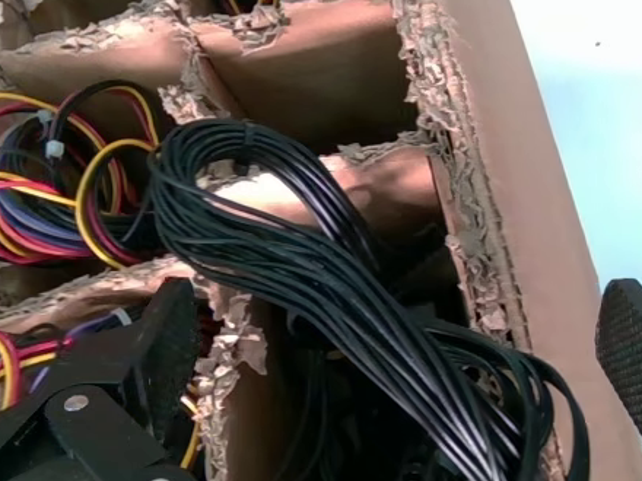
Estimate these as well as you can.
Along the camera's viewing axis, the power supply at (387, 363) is 0.13 metres out.
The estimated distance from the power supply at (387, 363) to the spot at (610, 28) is 0.43 metres.
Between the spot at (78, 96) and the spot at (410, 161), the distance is 0.13 metres.
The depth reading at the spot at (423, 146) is 0.19 metres.
